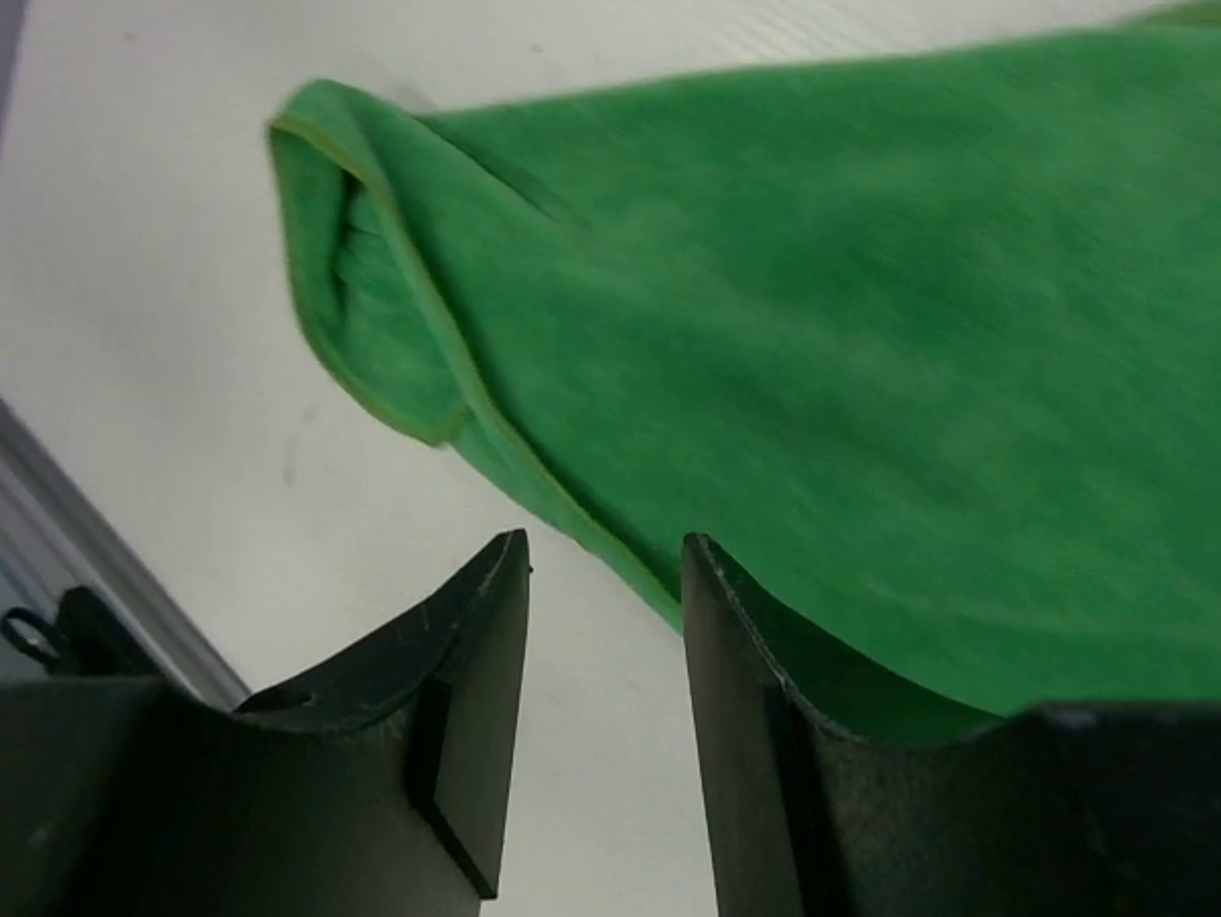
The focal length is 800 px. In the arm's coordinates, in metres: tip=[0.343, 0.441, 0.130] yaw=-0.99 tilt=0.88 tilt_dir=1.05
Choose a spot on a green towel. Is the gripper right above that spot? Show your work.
Green towel: at (889, 325)
Going straight down, the gripper lands at: (753, 487)
Gap right in the image ≈ 0.034 m
Gap up in the image ≈ 0.045 m
Image right, in the arm's axes = (cos(yaw), sin(yaw)) = (cos(-0.99), sin(-0.99)) = (0.549, -0.836)
Image up, in the arm's axes = (-sin(yaw), cos(yaw)) = (0.836, 0.549)
Move = gap right · image right + gap up · image up = 0.034 · (0.549, -0.836) + 0.045 · (0.836, 0.549) = (0.056, -0.004) m
New position = tip + move = (0.343, 0.441) + (0.056, -0.004) = (0.399, 0.437) m
Length of the move = √(0.056² + (-0.004)²) = 0.056 m
Lined up (within 0.02 m)? 0.056 ≥ 0.02, so no
